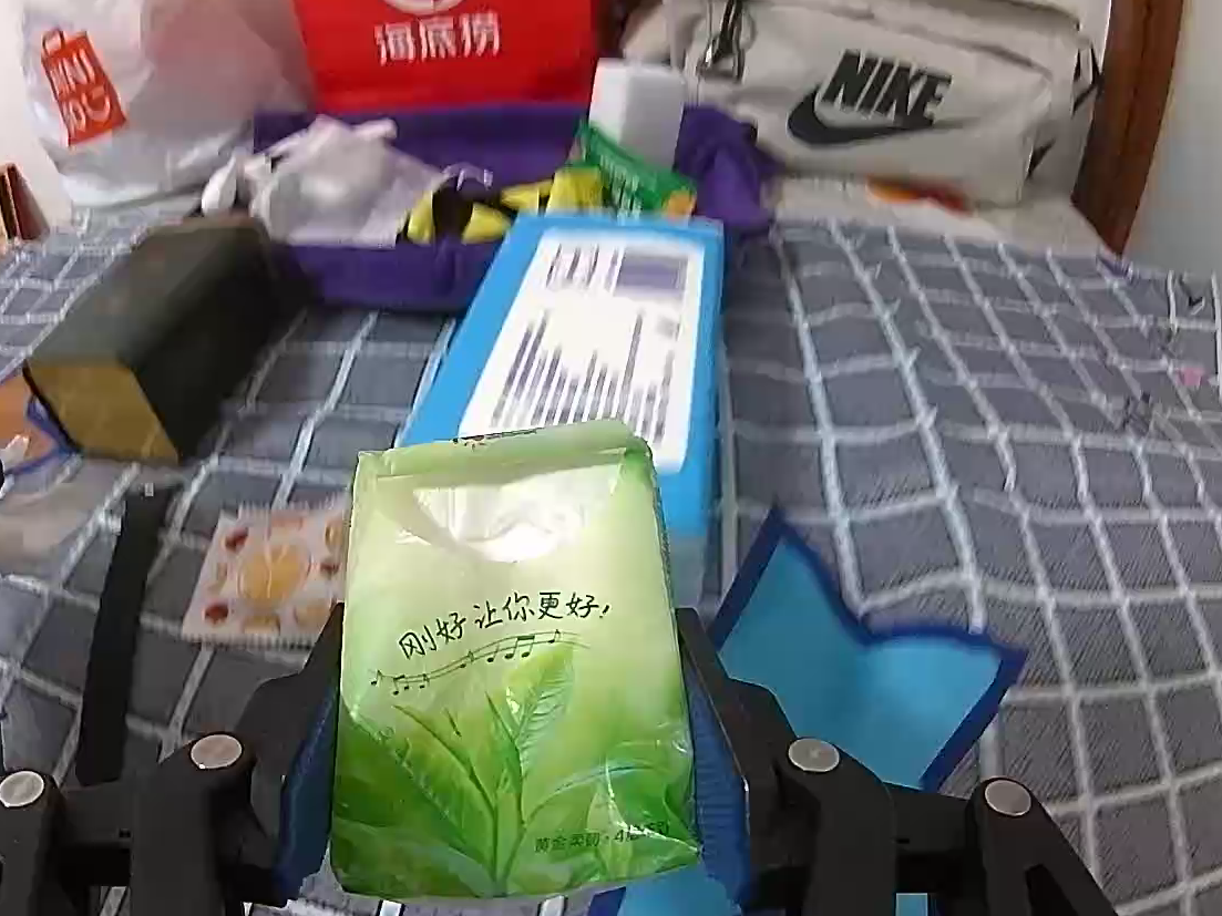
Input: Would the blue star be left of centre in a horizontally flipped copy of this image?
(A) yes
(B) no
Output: (A)
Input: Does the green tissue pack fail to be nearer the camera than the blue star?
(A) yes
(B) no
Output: (B)
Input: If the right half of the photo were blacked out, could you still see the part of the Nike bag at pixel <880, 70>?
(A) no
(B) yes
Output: (A)
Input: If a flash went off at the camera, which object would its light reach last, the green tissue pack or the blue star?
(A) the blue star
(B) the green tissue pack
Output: (A)
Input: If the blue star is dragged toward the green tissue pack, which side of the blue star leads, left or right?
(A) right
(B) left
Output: (B)
